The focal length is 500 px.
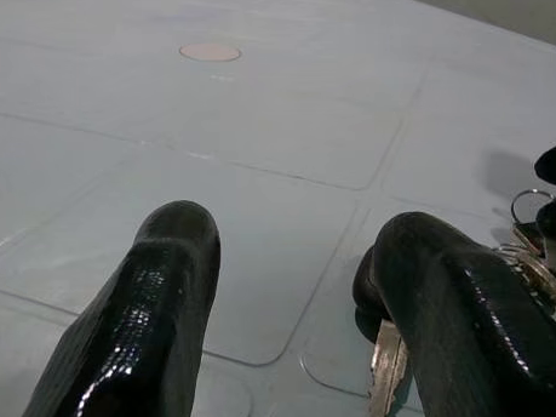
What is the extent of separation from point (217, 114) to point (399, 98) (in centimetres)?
13.2

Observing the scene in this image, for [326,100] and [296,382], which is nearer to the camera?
[296,382]

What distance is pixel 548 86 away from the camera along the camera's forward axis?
402mm

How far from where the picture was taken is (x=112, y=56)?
35.0 centimetres

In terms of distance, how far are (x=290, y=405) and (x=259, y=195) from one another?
0.10 meters

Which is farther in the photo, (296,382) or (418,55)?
(418,55)

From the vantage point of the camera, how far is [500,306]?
65mm

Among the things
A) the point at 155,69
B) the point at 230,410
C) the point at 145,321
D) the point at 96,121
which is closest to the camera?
the point at 145,321

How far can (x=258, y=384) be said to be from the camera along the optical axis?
5.25 inches

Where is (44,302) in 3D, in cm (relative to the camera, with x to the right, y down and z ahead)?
(-7.1, 2.9, 14.9)

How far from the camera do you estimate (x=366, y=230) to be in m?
0.20

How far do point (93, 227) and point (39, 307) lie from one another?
42 millimetres

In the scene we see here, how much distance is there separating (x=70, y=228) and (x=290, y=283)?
0.08 m

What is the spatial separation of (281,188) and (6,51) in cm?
24.8

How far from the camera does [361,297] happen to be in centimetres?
15.2

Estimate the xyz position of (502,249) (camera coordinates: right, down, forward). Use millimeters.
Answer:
(92, 17, 205)

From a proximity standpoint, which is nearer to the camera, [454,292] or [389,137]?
[454,292]

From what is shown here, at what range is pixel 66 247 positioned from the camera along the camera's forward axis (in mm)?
170

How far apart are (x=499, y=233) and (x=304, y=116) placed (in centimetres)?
13.1

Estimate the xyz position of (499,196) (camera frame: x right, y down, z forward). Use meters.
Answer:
(0.104, -0.006, 0.233)

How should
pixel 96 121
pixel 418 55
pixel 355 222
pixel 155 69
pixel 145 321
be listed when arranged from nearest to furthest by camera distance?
pixel 145 321 → pixel 355 222 → pixel 96 121 → pixel 155 69 → pixel 418 55

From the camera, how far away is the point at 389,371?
140mm

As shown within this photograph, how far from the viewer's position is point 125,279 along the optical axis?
68 millimetres
